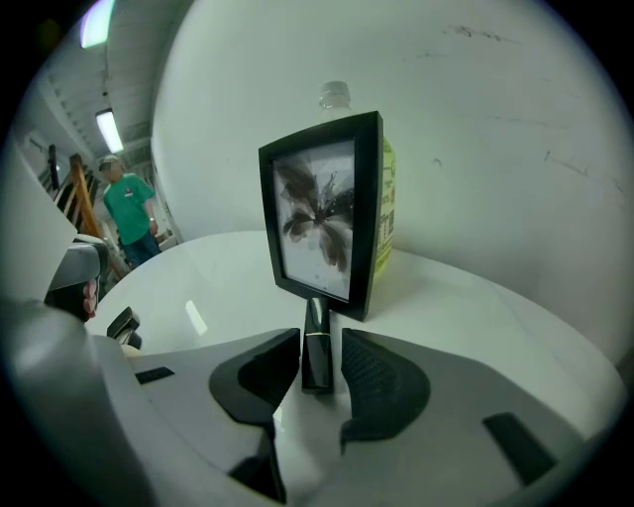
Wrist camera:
distance the spot at pixel [253, 295] and the lipstick located at [316, 319]
I need it in metres. Tell me briefly. Not visible? Then just say unknown.

Just about 0.10 m.

The spot at pixel [415, 262] — depth in metres? Tell me briefly.

Depth: 0.18 m.

Distance of the spot at pixel [294, 210] from the lens in metres? Tell me briefly.

Looks like 0.13 m.

